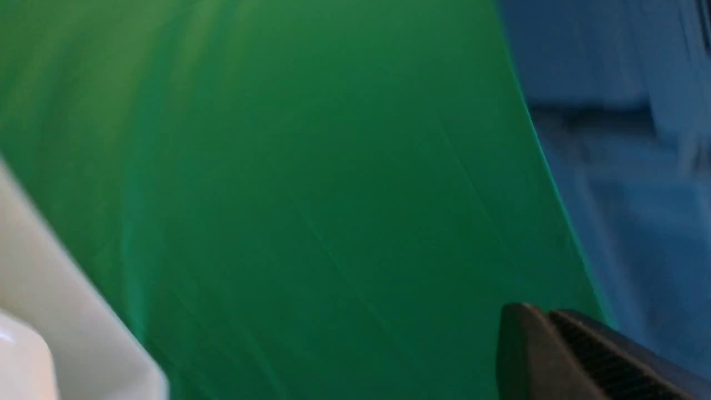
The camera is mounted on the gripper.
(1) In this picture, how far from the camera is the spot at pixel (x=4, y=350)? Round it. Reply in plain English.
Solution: Roughly 52 centimetres.
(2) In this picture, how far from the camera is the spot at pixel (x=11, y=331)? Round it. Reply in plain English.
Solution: Roughly 54 centimetres.
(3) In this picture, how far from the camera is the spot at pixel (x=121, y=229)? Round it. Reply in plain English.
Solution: Roughly 58 centimetres.
